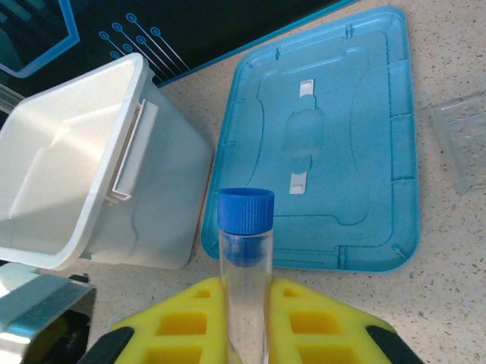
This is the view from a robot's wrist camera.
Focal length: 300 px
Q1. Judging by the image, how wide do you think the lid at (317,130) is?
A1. 24.9 cm.

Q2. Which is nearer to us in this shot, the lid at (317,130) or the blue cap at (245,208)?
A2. The blue cap.

